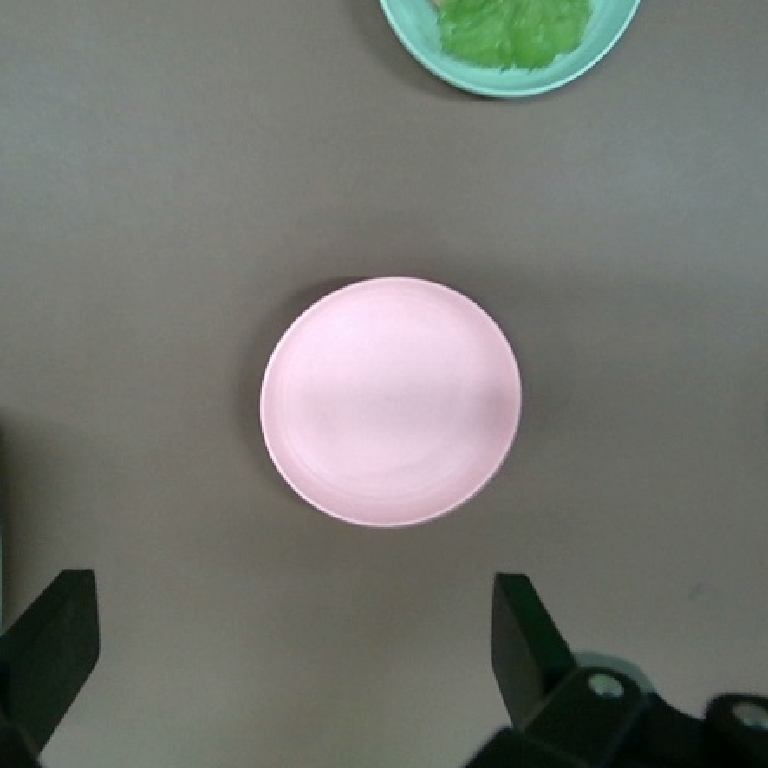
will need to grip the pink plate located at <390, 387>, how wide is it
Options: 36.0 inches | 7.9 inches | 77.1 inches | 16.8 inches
7.9 inches

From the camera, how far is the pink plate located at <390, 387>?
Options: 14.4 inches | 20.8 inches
20.8 inches

